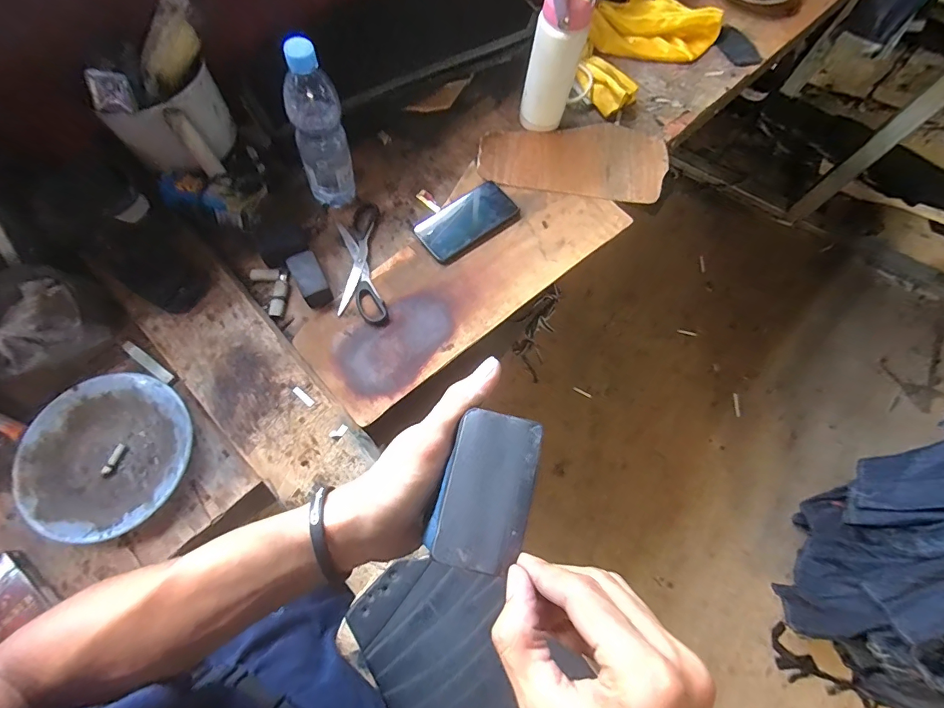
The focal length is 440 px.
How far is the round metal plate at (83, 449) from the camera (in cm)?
53.7
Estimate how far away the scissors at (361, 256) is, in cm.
66.6
